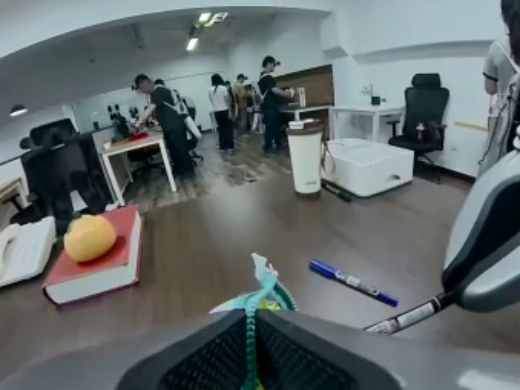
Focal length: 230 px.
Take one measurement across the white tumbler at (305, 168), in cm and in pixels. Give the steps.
True span ≈ 18.7 cm
Opposite edges: (305, 120), (305, 195)
Span in the image = 195 - 120 = 75 px
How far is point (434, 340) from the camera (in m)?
0.20
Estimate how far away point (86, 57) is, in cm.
412.8
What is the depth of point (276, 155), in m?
3.80
